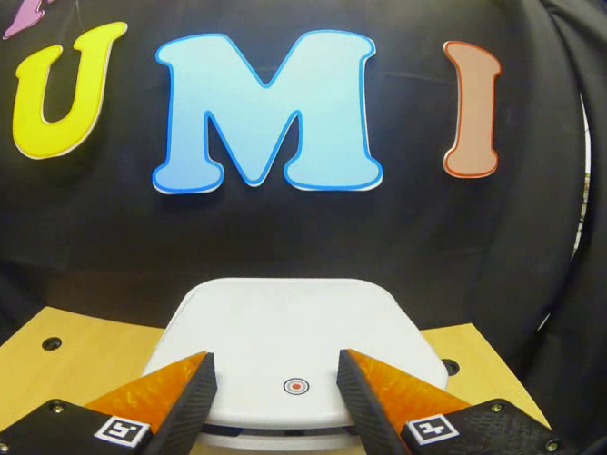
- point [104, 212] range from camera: 428 mm.
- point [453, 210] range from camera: 490 mm.
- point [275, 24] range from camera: 355 mm.
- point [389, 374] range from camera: 118 mm.
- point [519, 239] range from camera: 508 mm.
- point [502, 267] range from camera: 539 mm.
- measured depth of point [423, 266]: 527 mm.
